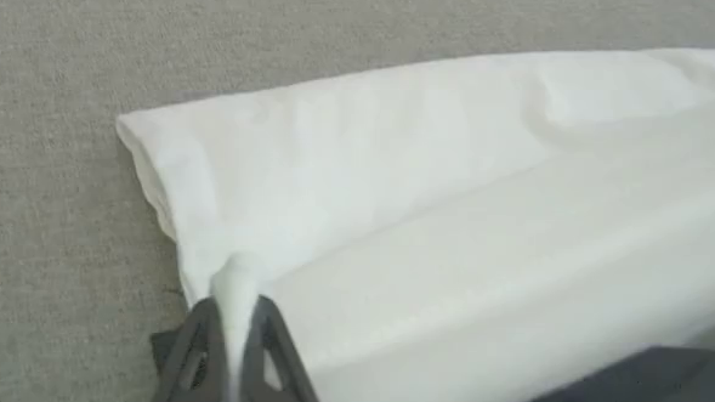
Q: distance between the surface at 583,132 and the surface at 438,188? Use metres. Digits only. 0.069
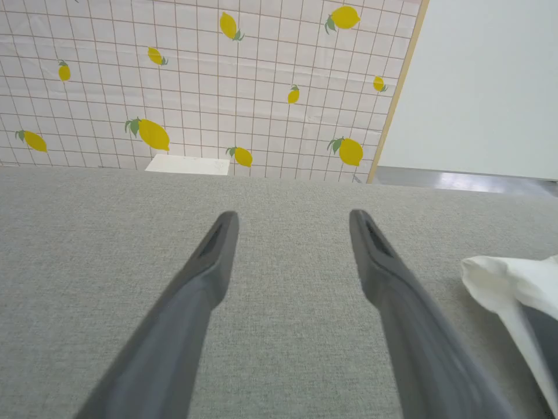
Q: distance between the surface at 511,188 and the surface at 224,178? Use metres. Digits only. 1.407
